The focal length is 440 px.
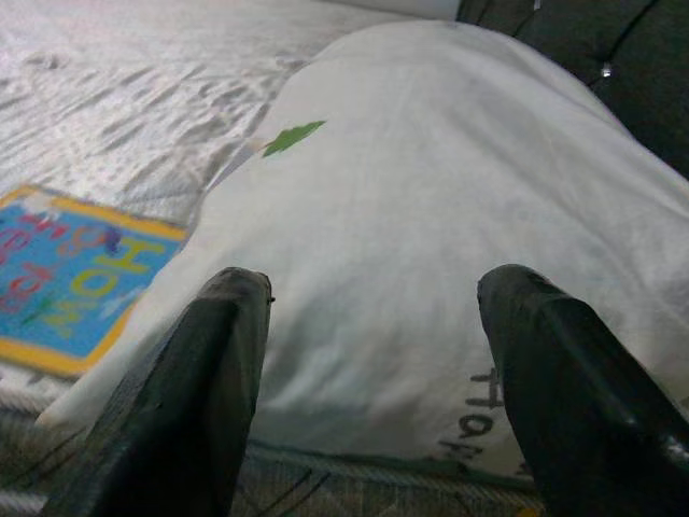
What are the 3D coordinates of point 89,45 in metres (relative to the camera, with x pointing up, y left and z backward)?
(0.355, 0.435, -0.741)

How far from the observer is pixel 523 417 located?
0.08 metres

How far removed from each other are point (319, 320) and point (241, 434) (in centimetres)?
13.0

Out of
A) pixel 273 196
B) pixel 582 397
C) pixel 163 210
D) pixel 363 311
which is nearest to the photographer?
pixel 582 397

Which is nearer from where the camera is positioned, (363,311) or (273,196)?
(363,311)

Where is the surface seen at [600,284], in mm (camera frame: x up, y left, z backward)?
(-13, -111, -193)

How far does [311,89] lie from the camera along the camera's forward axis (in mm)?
362

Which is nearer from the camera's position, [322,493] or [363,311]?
[363,311]

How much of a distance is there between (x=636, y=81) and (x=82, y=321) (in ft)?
1.55

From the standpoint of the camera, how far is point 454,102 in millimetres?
289

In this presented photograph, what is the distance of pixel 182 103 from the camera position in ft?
2.04

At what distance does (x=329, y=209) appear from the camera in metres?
0.23

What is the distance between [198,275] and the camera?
0.742ft

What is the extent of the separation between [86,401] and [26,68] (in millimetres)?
632

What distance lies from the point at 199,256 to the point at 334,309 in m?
0.08

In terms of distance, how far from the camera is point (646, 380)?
6.1 cm

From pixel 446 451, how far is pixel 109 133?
20.54 inches

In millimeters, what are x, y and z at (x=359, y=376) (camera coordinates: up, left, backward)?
(-56, -6, -204)

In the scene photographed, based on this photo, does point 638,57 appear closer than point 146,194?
Yes

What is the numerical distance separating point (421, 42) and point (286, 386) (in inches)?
12.64

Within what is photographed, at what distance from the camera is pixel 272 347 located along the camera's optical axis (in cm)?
20.8

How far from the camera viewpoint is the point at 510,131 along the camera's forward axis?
265 millimetres

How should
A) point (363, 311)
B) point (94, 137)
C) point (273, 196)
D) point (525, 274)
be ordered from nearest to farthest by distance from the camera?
point (525, 274) < point (363, 311) < point (273, 196) < point (94, 137)
